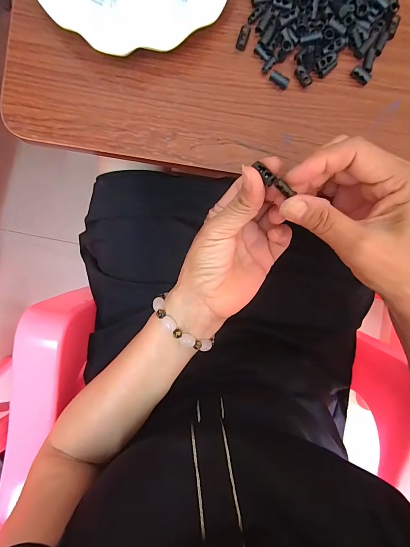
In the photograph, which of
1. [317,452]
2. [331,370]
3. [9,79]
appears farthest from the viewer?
[331,370]

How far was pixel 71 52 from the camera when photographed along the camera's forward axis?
269 mm

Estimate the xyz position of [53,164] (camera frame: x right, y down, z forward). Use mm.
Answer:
(-367, -263, 729)

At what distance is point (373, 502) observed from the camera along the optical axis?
0.188 m

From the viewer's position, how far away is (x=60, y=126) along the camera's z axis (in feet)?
0.905

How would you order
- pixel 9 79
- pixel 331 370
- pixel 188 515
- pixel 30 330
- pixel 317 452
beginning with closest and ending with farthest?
pixel 188 515, pixel 317 452, pixel 9 79, pixel 30 330, pixel 331 370

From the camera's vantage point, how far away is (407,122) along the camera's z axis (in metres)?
0.291

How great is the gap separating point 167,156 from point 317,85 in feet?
0.515

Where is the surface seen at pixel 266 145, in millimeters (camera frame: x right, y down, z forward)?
(59, -123, 288)

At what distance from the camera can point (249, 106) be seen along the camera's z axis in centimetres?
28.4

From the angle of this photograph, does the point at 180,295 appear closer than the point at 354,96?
Yes

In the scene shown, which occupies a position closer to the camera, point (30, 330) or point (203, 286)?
point (203, 286)

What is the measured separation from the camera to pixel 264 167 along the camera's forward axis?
207 mm

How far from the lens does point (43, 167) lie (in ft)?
2.377

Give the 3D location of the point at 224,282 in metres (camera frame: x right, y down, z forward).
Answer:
(0.015, 0.007, 0.238)

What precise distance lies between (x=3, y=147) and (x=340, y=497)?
3.189ft

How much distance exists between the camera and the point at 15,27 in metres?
0.267

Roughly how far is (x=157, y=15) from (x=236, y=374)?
1.167 feet

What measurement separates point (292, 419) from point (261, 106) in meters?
0.317

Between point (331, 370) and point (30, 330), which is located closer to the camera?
point (30, 330)

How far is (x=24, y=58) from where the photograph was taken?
0.878ft

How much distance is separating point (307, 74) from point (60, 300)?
35.1 cm

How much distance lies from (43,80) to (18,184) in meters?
0.539
